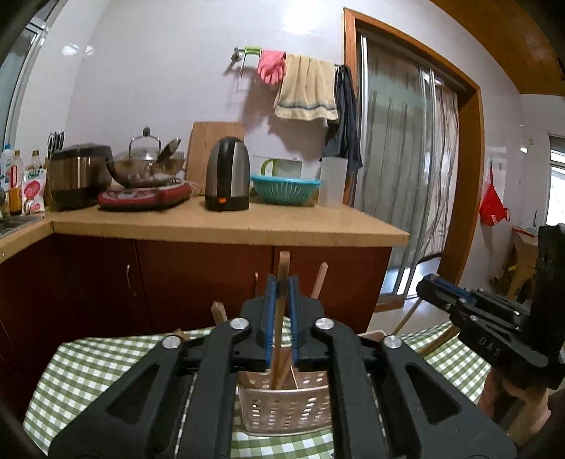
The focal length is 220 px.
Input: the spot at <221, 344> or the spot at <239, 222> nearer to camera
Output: The spot at <221, 344>.
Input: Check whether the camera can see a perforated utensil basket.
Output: Yes.
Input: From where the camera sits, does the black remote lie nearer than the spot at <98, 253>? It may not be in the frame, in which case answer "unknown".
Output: unknown
